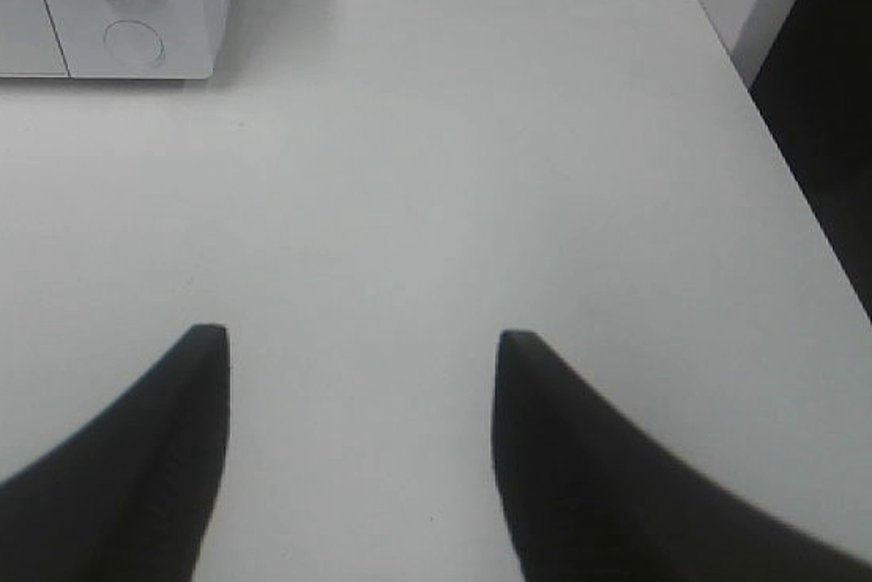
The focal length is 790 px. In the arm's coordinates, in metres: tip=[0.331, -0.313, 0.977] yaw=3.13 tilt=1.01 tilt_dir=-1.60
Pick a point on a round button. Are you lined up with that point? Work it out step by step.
Round button: at (134, 40)
Where the gripper would land, going straight down: below the picture
Offset right in the picture ~ -0.126 m
Offset up in the picture ~ 0.314 m
Picture right, in the arm's axes = (cos(yaw), sin(yaw)) = (cos(3.13), sin(3.13)) = (-1.000, 0.012)
Picture up, in the arm's axes = (-sin(yaw), cos(yaw)) = (-0.012, -1.000)
Move = offset right * picture right + offset up * picture up = -0.126 * (-1.000, 0.012) + 0.314 * (-0.012, -1.000) = (0.122, -0.316) m
Goal = tip + move = (0.331, -0.313) + (0.122, -0.316) = (0.453, -0.629) m
Length of the move = sqrt(0.122**2 + (-0.316)**2) = 0.339 m
Lined up (within 0.02 m)? 0.339 >= 0.02, so no
